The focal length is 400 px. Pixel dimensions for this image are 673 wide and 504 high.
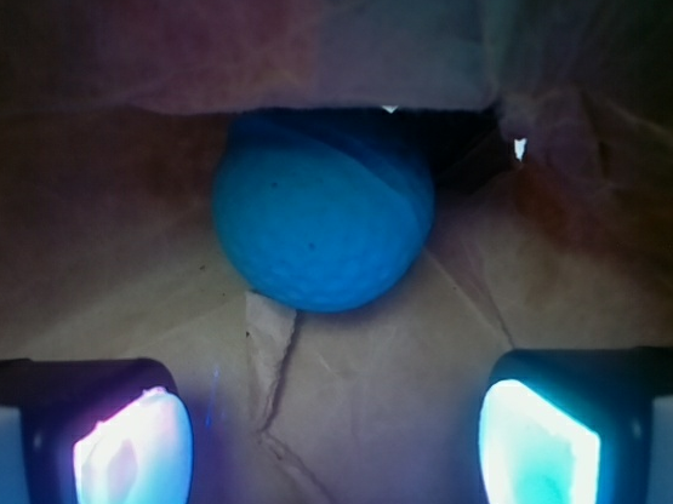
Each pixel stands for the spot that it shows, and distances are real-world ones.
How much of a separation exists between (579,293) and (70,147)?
10.3 cm

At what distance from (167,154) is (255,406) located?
53 mm

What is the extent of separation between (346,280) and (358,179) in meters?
0.017

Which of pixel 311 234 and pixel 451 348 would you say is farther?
pixel 451 348

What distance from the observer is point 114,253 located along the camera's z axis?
0.082 meters

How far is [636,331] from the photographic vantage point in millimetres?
79

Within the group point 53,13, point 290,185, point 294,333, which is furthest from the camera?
point 294,333

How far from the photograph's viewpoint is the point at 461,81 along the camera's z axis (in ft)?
0.149

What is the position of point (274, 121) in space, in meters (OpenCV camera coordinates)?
(-0.010, -0.021, 0.062)

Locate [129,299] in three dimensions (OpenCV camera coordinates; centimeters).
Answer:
(-4.4, 1.0, 8.3)

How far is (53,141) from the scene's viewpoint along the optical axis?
0.217ft

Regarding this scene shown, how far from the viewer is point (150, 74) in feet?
0.158

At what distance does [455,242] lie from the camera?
91 millimetres

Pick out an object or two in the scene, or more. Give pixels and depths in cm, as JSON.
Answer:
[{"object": "blue ball", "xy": [320, 213], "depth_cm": 6.2}]

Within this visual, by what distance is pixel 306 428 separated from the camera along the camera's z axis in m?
0.077

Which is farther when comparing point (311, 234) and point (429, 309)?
point (429, 309)

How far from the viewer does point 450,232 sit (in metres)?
0.091

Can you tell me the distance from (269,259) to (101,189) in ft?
0.131
